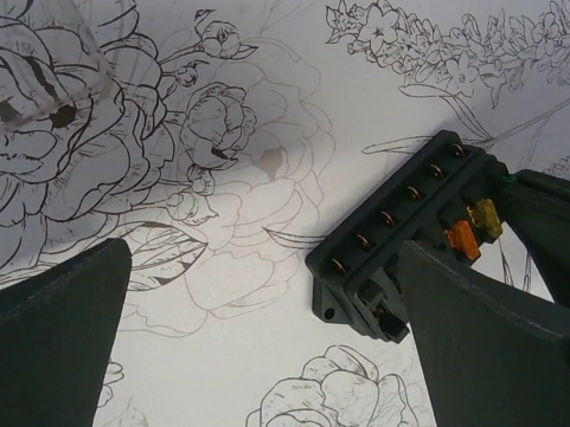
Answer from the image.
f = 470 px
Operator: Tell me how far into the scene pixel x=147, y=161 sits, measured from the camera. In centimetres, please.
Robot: 16cm.
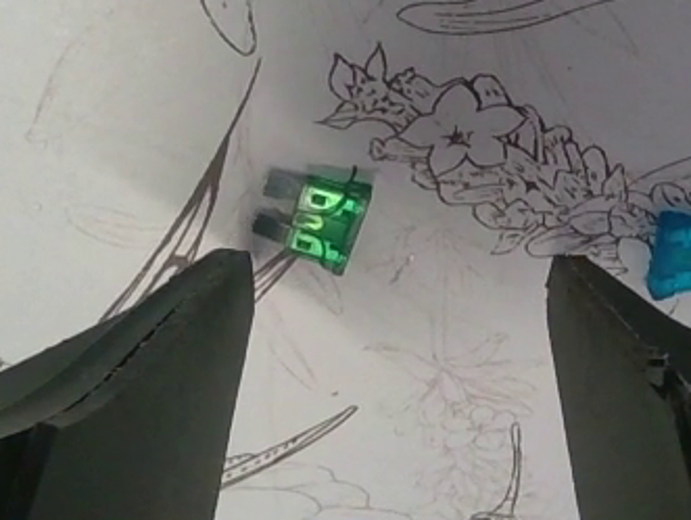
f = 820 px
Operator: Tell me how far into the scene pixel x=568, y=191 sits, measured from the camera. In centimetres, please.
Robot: 15cm.
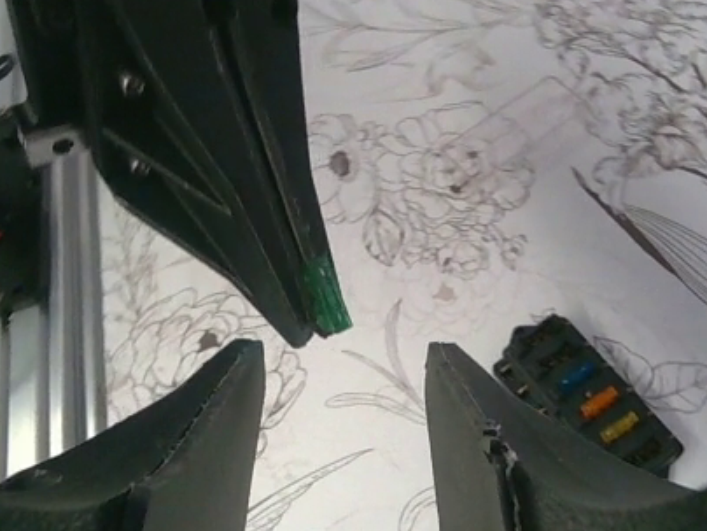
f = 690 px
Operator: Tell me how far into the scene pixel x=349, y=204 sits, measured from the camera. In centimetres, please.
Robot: 47cm.
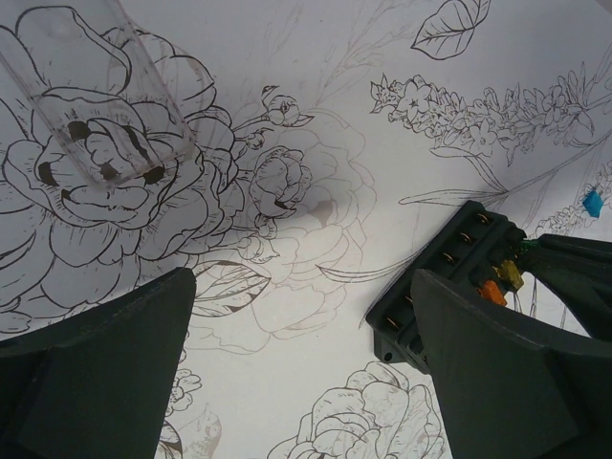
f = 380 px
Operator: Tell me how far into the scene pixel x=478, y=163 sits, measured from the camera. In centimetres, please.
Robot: 22cm.
